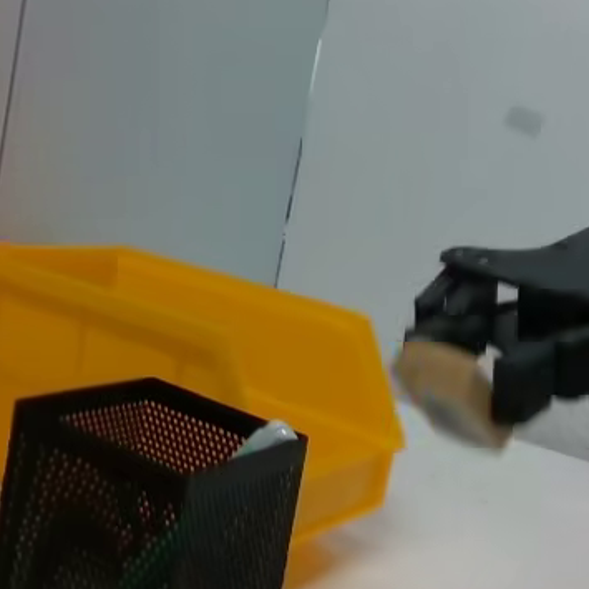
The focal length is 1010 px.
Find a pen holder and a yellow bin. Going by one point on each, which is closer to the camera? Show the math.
Pen holder: at (131, 508), depth ≈ 30.2 cm
Yellow bin: at (62, 317), depth ≈ 50.7 cm
Compare the depths: 30.2 < 50.7
Answer: pen holder
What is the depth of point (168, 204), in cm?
79.0
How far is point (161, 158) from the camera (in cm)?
76.8
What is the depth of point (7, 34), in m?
0.60
